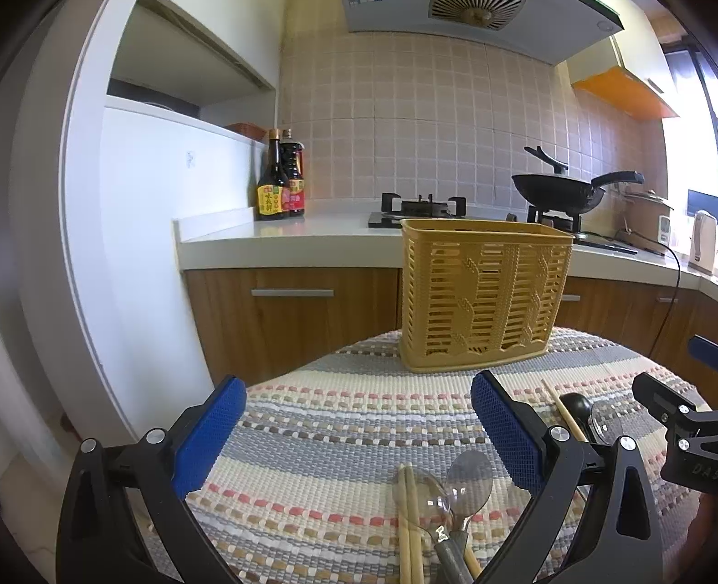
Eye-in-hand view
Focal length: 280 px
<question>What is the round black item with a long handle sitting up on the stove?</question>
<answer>It is a wok or frying pan.</answer>
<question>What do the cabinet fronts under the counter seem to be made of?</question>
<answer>Wood or wood-look board</answer>
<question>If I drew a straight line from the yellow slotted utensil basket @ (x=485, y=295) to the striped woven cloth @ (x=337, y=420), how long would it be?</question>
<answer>176 mm</answer>
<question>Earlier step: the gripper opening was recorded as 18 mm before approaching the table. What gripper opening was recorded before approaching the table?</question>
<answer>18 mm</answer>
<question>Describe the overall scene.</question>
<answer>This is a kitchen seen from a gripper, with its blue-padded jaws at the bottom of the view. A table in front holds a container and some eating utensils, and behind it is a counter with a stove, bottles and cookware against a tiled wall.</answer>
